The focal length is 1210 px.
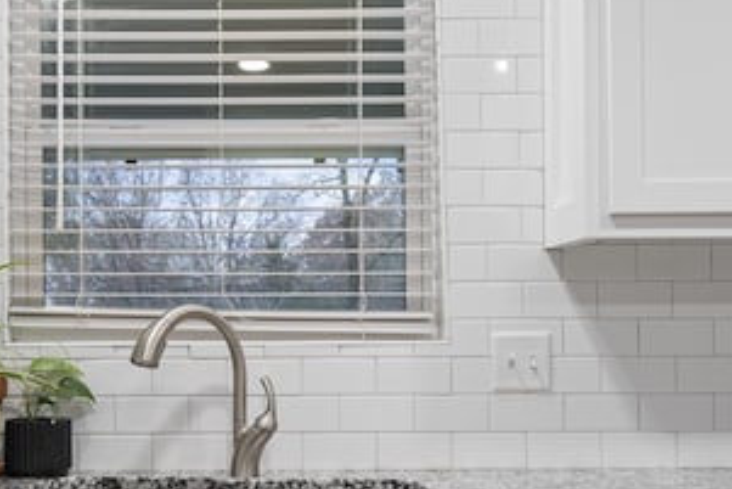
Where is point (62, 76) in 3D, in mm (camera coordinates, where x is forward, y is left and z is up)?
(2686, 680, 377)

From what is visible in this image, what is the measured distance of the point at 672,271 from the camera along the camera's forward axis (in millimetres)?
2773

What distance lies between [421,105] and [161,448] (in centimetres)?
97

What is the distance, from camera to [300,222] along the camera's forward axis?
2.75 m

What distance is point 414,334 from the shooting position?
2.73 m

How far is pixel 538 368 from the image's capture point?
2.72 meters

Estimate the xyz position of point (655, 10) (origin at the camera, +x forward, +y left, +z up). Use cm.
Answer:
(245, -55, 44)

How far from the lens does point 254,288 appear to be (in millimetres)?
2711

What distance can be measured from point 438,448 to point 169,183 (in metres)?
0.85

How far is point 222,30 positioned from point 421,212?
611 mm

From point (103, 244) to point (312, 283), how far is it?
0.48 m

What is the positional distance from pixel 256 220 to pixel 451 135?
47cm

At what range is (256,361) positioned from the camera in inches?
104

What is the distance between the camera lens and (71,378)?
8.21ft

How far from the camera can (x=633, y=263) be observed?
2.77m

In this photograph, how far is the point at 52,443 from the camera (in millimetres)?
2435

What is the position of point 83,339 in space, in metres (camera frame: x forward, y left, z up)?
(2.63, 0.63, -0.21)

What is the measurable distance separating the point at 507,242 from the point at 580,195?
11.8 inches
